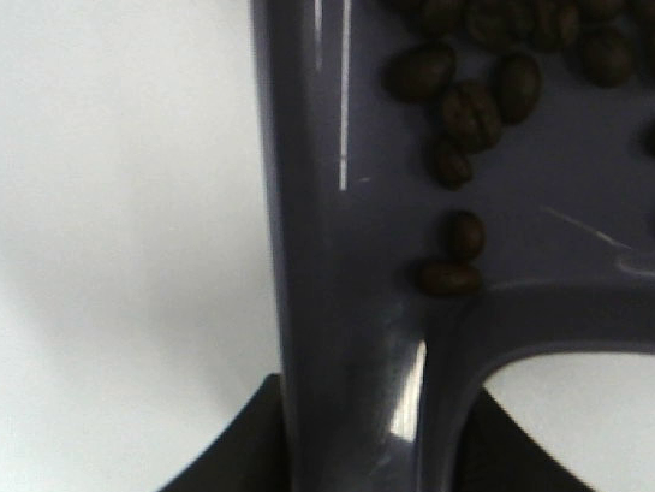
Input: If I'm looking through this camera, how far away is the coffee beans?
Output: 4.2 inches
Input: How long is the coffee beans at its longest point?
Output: 0.5 inches
